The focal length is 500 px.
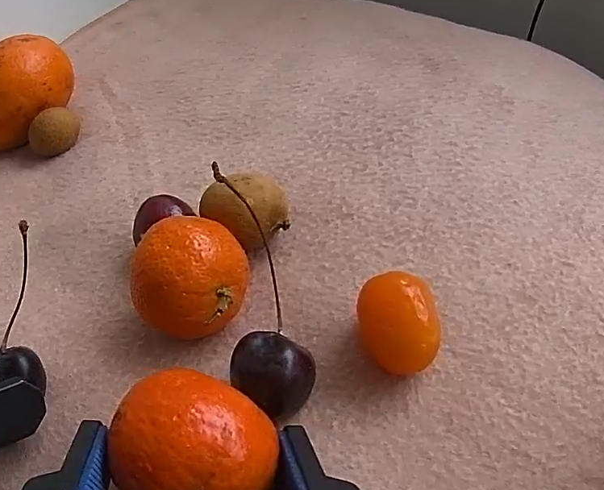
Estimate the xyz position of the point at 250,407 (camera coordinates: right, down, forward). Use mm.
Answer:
(-11, 35, 104)

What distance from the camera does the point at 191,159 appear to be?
0.208 meters

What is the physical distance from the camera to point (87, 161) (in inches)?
8.56

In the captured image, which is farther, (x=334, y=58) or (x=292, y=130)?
(x=334, y=58)

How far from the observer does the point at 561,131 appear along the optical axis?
7.80 inches

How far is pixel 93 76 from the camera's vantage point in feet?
0.902

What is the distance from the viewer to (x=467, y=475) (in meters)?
0.117

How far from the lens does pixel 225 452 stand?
0.093 meters

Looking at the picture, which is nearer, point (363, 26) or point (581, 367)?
point (581, 367)

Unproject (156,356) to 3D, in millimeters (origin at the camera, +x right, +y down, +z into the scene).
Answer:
(-45, 35, 147)

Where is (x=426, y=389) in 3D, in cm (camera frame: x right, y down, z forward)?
(3.6, 3.9, 13.4)

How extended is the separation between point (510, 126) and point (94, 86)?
22.4 cm

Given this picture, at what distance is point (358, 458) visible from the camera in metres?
0.122

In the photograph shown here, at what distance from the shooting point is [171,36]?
0.957 ft

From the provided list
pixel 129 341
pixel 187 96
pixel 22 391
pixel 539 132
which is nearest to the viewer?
pixel 22 391

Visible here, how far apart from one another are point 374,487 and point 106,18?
35.1 centimetres

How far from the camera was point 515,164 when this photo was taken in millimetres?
187

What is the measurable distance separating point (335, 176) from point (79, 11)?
250 millimetres

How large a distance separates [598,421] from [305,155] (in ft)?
0.478

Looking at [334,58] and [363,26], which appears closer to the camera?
[334,58]

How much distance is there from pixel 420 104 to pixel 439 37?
0.070 meters

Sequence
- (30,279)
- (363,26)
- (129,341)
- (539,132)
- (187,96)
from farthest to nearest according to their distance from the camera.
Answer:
1. (363,26)
2. (187,96)
3. (539,132)
4. (30,279)
5. (129,341)
